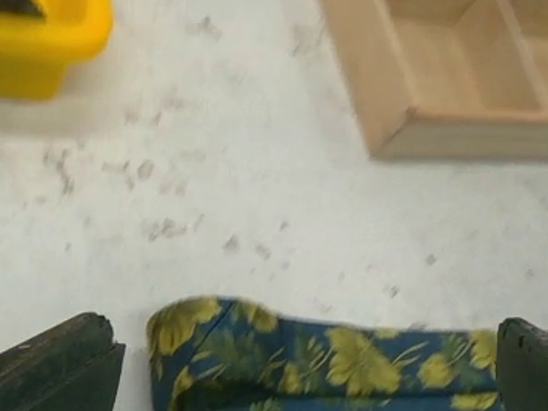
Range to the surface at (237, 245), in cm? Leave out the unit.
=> 33.9
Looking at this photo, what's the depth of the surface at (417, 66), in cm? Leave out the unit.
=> 45.5
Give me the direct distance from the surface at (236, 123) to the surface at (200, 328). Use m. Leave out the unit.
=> 0.140
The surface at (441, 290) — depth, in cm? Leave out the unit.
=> 37.8
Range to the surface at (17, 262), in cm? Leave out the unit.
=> 29.3
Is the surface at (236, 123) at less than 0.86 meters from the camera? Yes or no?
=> Yes.
